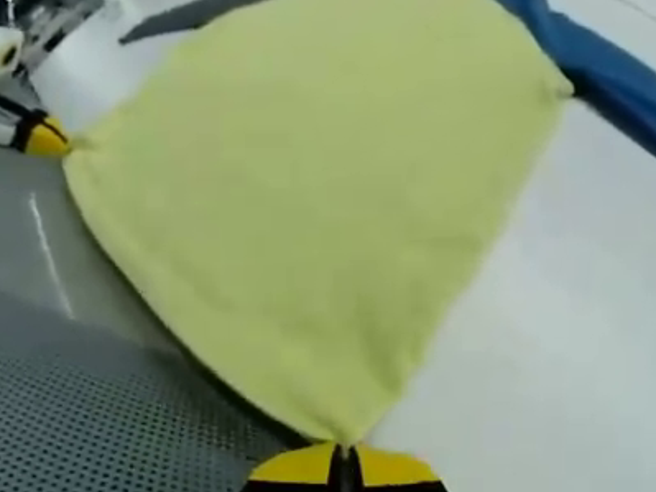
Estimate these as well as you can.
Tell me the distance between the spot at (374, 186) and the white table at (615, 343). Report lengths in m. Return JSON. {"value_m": 0.132}
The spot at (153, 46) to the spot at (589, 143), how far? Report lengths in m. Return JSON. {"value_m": 0.498}
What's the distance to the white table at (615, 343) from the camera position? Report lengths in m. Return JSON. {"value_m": 0.105}
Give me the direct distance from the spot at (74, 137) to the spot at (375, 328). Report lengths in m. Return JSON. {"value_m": 0.393}
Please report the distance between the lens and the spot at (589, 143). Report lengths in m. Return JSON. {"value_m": 0.152}
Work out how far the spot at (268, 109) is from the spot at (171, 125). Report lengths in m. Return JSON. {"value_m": 0.084}
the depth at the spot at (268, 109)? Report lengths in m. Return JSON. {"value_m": 0.214}
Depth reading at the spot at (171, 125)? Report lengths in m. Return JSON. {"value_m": 0.239}
